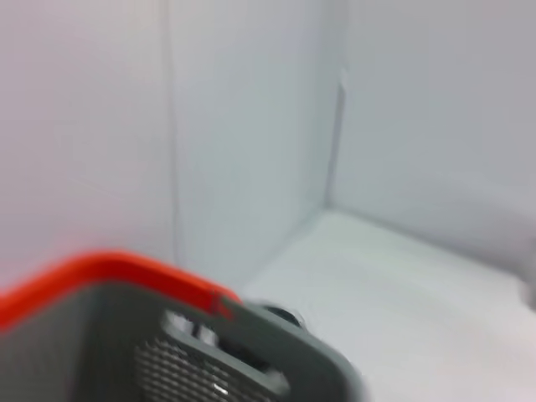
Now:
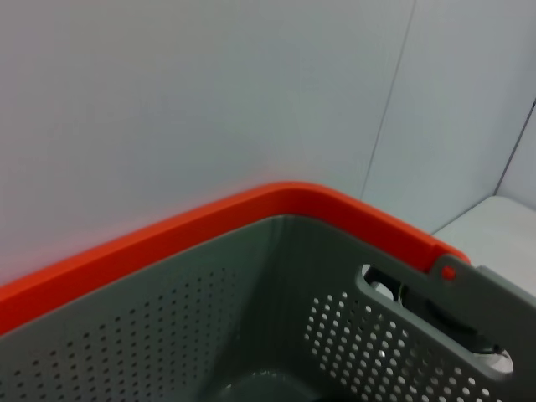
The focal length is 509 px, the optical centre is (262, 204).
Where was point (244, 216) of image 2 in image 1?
[47, 296]
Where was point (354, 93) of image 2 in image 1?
[142, 164]
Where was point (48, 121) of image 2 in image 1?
out of view
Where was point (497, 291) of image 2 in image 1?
[259, 320]
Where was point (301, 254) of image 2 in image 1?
[116, 315]
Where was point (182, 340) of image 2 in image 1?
out of view
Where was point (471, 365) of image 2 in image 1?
[262, 382]
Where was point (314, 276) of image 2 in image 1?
[132, 332]
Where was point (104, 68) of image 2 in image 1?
out of view
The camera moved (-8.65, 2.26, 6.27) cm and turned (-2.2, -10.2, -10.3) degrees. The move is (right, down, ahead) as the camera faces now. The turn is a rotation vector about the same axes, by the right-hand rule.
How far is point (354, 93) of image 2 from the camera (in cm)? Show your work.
Same point in image 1: (142, 164)
Lens distortion: small
With the camera's turn undone = (142, 164) rotated by (2.2, 10.2, 10.3) degrees = (245, 133)
Disparity in x = 245 - 354 = -109 px
Pixels from centre = 245 - 262 = -17 px
Depth = (focal length · move right - pixels from centre · move ahead) / disparity = (509 · (-8.65) - (-17) · 6.27) / (-109) = (-4402.85 - (-106.59)) / (-109) = -4296.26 / (-109) = 39.4 cm
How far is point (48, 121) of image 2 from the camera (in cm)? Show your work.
Same point in image 1: out of view, so can't triangulate
Depth by eye ≈ 23.8 cm
